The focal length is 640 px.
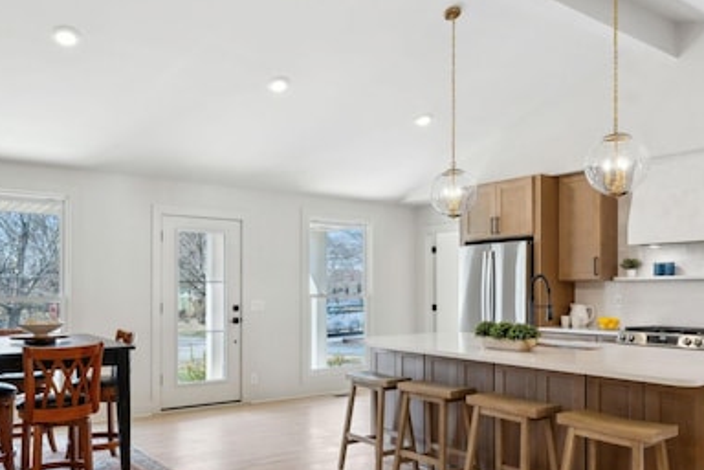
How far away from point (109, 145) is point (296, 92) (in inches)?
67.5

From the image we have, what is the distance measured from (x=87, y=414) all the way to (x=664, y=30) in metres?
4.96

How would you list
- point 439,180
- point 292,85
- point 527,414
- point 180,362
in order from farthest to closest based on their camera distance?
point 180,362 → point 292,85 → point 439,180 → point 527,414

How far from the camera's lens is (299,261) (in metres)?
7.18

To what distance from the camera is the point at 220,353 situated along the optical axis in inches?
258

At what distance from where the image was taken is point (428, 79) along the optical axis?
18.0 ft

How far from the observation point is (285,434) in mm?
5217

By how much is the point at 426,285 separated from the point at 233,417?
3216 mm

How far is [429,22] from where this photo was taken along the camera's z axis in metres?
4.70

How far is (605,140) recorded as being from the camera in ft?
11.1

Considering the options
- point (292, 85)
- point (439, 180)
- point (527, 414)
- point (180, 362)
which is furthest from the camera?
point (180, 362)

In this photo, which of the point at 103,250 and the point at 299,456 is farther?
the point at 103,250

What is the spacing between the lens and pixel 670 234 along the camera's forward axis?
17.4ft

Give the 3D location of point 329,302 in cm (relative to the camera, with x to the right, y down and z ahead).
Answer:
(-27, 80, 743)

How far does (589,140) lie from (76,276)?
4.85 metres

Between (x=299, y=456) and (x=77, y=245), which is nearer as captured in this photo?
(x=299, y=456)

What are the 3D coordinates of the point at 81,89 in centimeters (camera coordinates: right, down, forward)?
(-195, -104, 466)

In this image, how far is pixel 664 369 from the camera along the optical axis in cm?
276

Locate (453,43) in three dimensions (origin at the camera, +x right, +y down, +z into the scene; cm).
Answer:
(76, -142, 494)

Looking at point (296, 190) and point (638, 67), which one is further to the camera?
point (296, 190)

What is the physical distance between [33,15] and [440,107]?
3.44 metres

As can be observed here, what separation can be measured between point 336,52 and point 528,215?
99.6 inches

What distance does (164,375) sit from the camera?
615 cm
